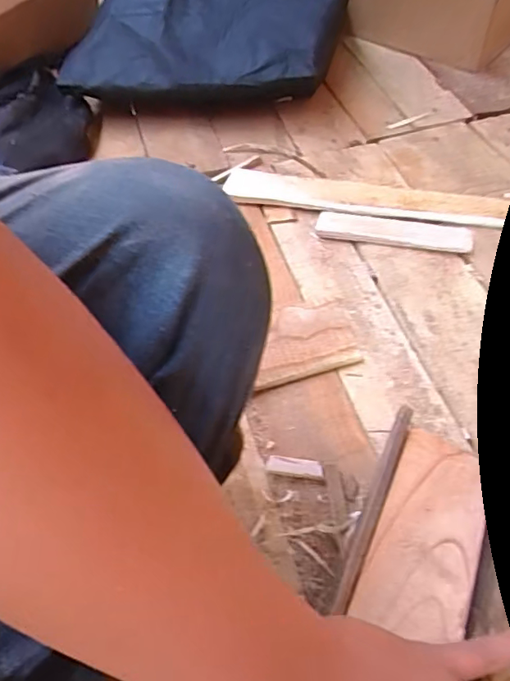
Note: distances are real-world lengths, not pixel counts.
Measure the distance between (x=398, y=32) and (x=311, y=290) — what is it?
0.48 m

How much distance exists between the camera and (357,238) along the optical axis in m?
0.54

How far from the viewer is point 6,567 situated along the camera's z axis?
0.15m

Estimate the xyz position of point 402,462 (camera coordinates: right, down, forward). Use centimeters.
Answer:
(9.5, 7.9, 34.3)

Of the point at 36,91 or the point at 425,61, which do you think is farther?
the point at 425,61

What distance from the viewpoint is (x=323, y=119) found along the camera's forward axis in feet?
2.19

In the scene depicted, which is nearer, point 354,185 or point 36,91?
point 354,185

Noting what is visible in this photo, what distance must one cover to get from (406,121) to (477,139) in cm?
8.7

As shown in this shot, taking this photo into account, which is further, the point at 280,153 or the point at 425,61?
the point at 425,61

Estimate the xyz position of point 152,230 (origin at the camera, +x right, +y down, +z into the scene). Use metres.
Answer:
(-0.037, -0.040, 0.192)

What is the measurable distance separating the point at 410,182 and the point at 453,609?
1.450ft

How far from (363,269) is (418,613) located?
0.32 m

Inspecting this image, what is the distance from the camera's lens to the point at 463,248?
0.52 meters

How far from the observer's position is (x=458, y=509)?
324 millimetres

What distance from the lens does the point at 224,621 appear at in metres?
0.18

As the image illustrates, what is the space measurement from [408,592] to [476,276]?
321mm

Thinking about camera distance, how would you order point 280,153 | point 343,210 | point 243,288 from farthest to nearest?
point 280,153, point 343,210, point 243,288

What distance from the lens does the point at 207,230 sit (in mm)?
202

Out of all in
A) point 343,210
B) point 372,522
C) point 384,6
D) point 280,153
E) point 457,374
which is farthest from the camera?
point 384,6

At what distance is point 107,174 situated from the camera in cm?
20.6

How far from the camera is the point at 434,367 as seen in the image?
17.66 inches

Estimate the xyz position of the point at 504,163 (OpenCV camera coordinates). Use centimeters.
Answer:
(28.5, -20.2, 60.8)

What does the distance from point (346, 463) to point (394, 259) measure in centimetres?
22.2
